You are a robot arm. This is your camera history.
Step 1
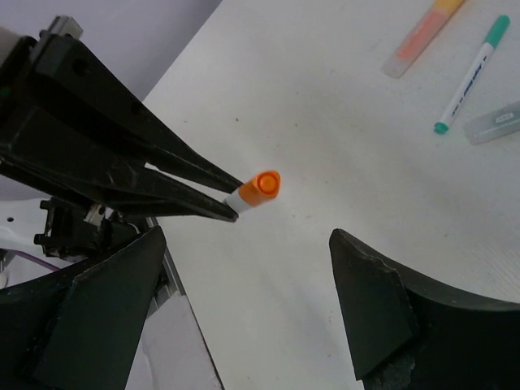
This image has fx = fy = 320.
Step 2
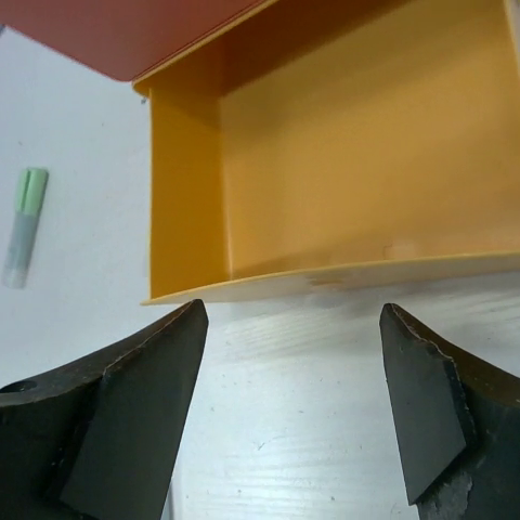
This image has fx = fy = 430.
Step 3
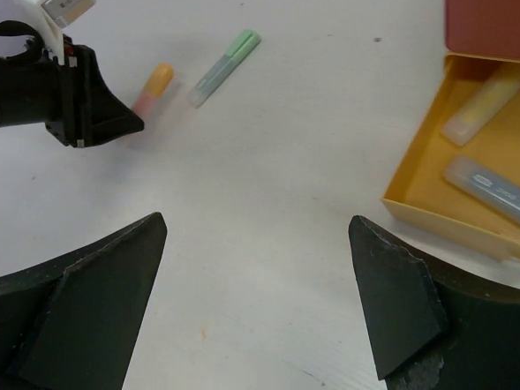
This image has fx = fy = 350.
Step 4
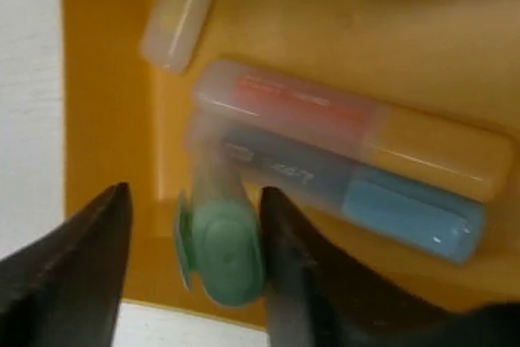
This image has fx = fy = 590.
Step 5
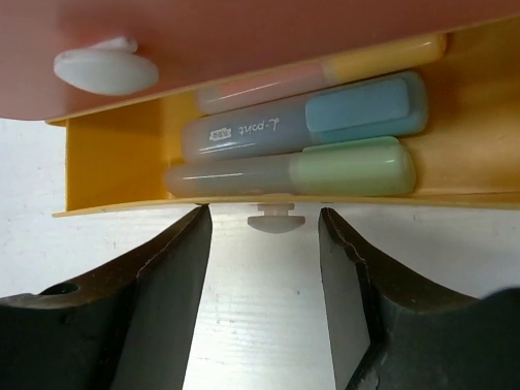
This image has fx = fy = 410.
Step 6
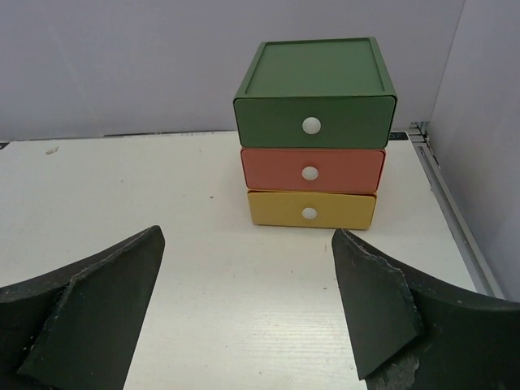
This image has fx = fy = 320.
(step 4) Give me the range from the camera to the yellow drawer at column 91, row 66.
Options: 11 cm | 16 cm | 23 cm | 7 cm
23 cm

